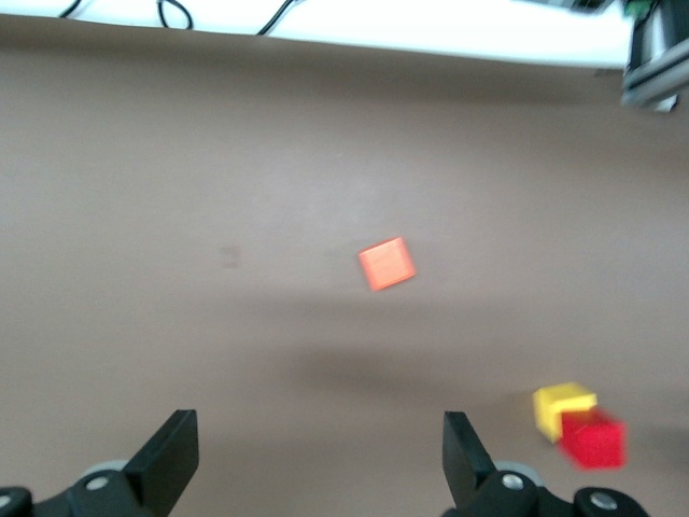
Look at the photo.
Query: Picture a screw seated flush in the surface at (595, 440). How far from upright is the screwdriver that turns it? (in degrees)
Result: ~8°
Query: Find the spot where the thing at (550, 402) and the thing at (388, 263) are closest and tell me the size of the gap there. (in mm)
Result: ~228 mm
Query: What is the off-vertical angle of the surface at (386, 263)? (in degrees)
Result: ~88°
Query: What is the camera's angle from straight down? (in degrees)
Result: ~2°
